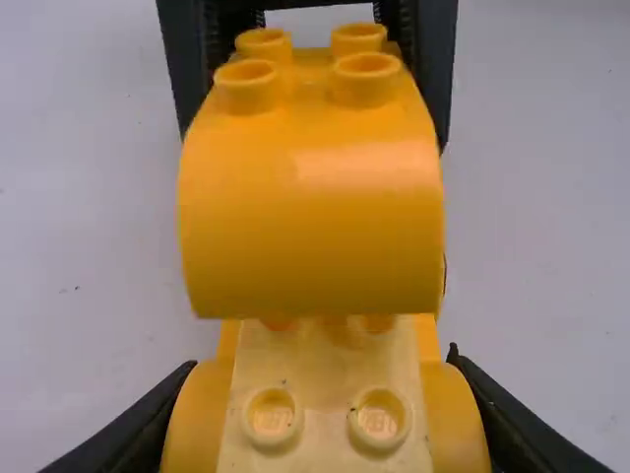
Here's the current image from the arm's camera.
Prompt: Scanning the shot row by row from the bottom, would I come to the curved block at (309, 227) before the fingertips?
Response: No.

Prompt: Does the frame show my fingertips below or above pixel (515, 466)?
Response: Above.

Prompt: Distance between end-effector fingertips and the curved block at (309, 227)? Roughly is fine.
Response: 6 cm.

